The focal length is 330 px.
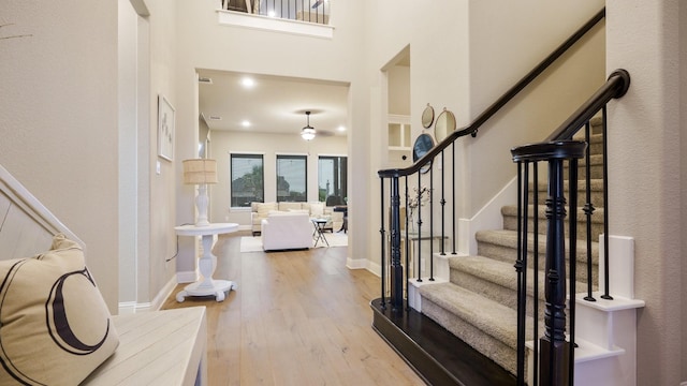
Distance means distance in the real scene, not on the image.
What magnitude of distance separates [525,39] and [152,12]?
3.18 meters

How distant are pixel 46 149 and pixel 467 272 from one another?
2.31 m

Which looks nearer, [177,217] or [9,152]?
[9,152]

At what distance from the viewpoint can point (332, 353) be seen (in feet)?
7.07

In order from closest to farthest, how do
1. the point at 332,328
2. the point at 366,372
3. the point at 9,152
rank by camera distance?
the point at 9,152
the point at 366,372
the point at 332,328

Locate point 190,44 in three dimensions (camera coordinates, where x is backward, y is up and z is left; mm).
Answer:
(-4016, 1789, 1841)

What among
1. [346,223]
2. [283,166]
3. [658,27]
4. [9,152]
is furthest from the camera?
[283,166]

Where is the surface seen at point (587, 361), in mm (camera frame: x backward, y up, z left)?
(-1323, -670, -968)

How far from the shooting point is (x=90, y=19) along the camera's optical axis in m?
1.71

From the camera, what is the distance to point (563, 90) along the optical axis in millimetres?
2789

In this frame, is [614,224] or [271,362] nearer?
[614,224]

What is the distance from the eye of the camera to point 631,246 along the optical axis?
4.63 ft

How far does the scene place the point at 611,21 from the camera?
5.05ft

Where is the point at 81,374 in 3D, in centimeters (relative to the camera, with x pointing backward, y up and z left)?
(-87, -48, 69)

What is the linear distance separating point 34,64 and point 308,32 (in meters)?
3.60

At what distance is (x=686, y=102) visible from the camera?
1375 mm

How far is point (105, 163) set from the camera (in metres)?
1.87

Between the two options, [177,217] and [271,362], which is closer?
[271,362]

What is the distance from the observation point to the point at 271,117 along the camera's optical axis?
26.7 ft

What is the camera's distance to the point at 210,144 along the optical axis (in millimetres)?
9594

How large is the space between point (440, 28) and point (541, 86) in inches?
38.8

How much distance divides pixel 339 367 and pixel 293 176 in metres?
8.71

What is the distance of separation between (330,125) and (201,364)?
8.17 meters
